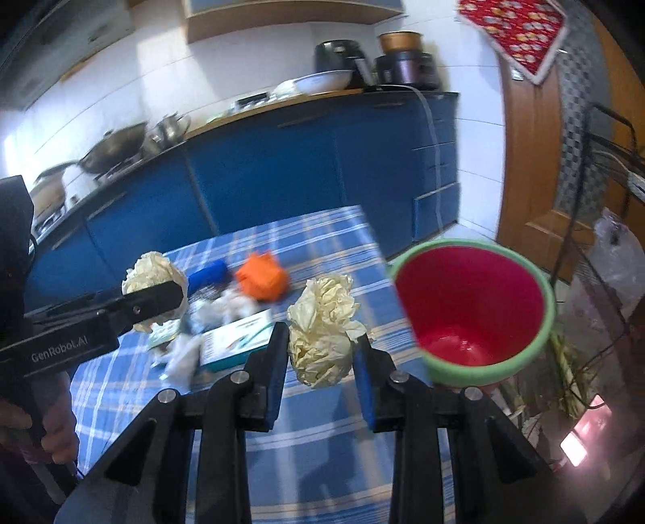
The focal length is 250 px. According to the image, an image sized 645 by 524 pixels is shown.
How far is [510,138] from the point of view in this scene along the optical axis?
73.1cm

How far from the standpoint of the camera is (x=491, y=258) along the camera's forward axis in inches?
13.38

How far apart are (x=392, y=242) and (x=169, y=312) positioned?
3.614 ft

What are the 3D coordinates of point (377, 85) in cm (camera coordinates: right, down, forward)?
(25.2, -78.9, 84.3)

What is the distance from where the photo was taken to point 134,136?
0.613 m

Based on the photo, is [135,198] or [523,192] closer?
[135,198]

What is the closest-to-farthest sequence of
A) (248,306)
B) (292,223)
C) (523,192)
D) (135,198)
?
1. (248,306)
2. (292,223)
3. (135,198)
4. (523,192)

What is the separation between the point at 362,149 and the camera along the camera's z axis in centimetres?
83.5

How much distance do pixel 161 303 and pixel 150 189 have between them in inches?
24.97

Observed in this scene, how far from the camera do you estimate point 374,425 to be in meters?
0.062

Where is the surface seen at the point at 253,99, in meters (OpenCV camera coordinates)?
(-0.236, -0.599, 0.719)

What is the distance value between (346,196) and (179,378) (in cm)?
82.7

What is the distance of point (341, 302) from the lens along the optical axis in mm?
116

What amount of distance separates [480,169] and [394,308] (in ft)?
3.959

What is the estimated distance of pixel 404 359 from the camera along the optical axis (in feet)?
0.692

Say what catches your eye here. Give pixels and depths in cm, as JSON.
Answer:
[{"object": "smaller crumpled cream paper wad", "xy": [323, 331], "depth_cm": 10.8}, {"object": "white-and-teal carton", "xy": [238, 343], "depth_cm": 25.1}]

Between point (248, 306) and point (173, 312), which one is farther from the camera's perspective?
point (248, 306)

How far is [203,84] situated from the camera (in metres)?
0.833
